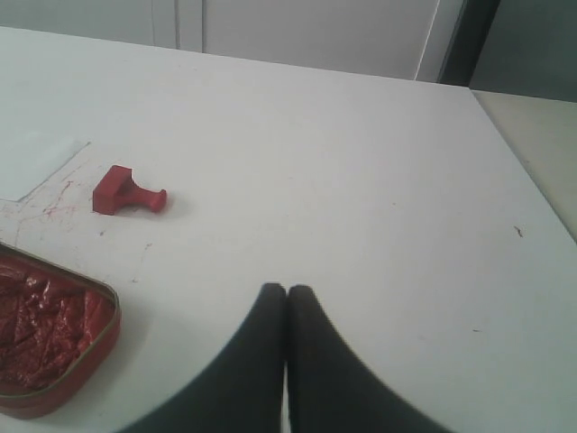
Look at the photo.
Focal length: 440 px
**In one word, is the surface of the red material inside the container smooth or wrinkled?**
Wrinkled

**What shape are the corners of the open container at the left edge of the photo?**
The container's corners are rounded.

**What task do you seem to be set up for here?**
It looks like you are set up to stamp a sheet of paper using a stamp and ink.

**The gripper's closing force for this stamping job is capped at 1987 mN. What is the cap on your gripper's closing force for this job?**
1987 mN

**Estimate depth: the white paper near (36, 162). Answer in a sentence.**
It's about 40.3 cm away.

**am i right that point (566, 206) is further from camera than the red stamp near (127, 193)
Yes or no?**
yes

